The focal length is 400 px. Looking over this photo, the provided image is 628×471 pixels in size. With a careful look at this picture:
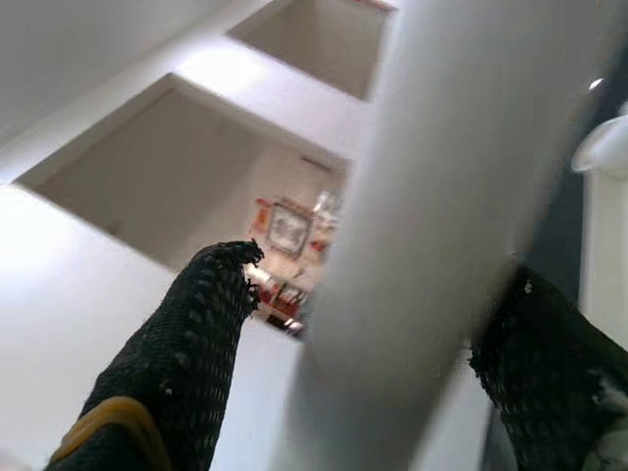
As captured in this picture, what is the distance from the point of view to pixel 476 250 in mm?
65

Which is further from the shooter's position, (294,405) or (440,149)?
(294,405)

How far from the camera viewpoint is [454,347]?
0.073 meters

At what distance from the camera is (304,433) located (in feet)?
0.278

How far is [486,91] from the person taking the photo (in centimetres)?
5.7

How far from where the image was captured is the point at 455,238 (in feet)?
0.211

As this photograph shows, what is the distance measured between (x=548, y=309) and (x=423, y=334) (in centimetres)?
2.2

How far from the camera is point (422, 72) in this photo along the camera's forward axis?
6.0 cm

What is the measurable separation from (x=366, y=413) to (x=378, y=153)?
0.048 meters

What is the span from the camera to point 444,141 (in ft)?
0.198

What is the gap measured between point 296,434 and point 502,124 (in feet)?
0.242

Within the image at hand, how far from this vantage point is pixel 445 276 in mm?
66

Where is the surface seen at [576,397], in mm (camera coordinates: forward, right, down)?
(59, 40, 25)

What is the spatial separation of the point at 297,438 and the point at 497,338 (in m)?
0.047

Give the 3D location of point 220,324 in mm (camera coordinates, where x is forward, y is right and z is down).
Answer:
(71, -17, 17)

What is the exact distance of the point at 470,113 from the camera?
5.9 cm

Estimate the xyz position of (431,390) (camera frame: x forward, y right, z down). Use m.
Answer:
(0.073, 0.022, 0.030)

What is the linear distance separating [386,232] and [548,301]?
3.1cm
